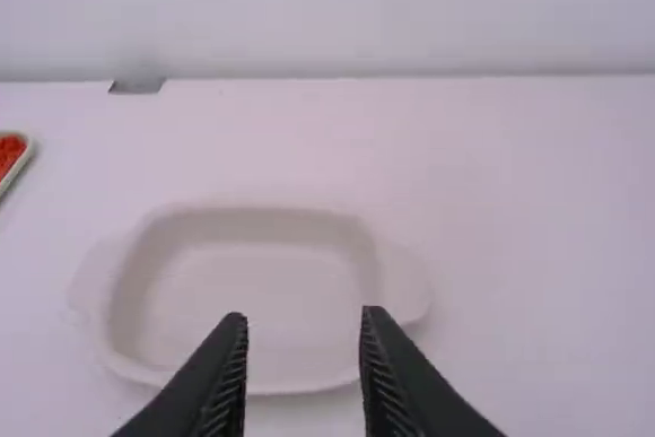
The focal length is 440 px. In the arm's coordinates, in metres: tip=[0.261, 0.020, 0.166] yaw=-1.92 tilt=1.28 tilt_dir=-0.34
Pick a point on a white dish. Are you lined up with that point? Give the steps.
White dish: at (245, 280)
Going straight down, the gripper lands: below the picture
Offset right in the picture: about -0.053 m
Offset up in the picture: about 0.149 m
Picture right, in the arm's axes = (cos(yaw), sin(yaw)) = (cos(-1.92), sin(-1.92)) = (-0.342, -0.940)
Picture up, in the arm's axes = (-sin(yaw), cos(yaw)) = (0.940, -0.342)
Move = offset right * picture right + offset up * picture up = -0.053 * (-0.342, -0.940) + 0.149 * (0.940, -0.342) = (0.158, -0.001) m
Target = tip + move = (0.261, 0.020) + (0.158, -0.001) = (0.419, 0.019) m
Distance to move = sqrt(0.158^2 + (-0.001)^2) = 0.158 m
Lined up (within 0.02 m)? 0.158 >= 0.02, so no
